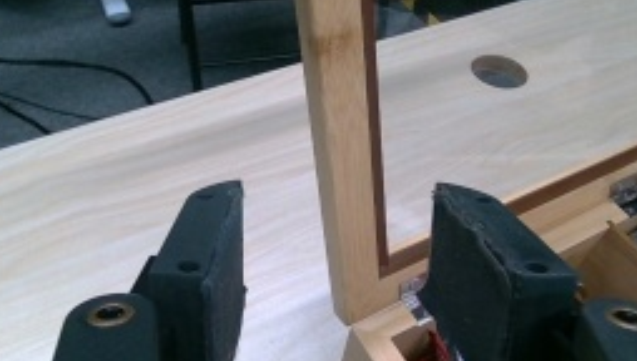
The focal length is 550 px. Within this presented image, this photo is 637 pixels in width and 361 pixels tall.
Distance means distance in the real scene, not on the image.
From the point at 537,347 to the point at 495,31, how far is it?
0.554 ft

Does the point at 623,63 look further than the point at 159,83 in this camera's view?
No

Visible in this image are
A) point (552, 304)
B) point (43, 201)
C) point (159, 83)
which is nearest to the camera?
point (552, 304)

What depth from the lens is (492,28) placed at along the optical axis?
218mm

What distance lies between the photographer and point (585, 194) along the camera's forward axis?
28.1cm

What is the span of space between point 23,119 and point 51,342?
119.0cm

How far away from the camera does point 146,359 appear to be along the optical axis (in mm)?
59

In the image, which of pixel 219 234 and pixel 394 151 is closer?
pixel 219 234

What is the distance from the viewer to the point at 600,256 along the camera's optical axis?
285mm

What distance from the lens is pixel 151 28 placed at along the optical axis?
1.605 metres

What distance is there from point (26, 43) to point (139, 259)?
144.4cm

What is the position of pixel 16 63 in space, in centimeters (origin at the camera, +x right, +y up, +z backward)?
(-82.2, 31.7, -144.7)

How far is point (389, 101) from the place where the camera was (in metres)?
0.202

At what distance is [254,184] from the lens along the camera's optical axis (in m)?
0.381

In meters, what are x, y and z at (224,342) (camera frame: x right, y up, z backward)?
(-0.014, -0.025, -0.082)

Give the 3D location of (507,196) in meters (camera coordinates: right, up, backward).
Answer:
(0.090, -0.008, -0.265)

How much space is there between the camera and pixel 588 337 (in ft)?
0.225

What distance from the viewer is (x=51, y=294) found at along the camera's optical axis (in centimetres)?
30.9

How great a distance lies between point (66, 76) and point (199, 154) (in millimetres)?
1211

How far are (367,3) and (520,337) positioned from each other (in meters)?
0.130

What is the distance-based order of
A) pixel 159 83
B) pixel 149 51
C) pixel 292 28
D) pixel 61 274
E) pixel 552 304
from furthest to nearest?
pixel 292 28 → pixel 149 51 → pixel 159 83 → pixel 61 274 → pixel 552 304

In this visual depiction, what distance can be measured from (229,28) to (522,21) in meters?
1.503

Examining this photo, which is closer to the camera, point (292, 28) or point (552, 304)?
point (552, 304)
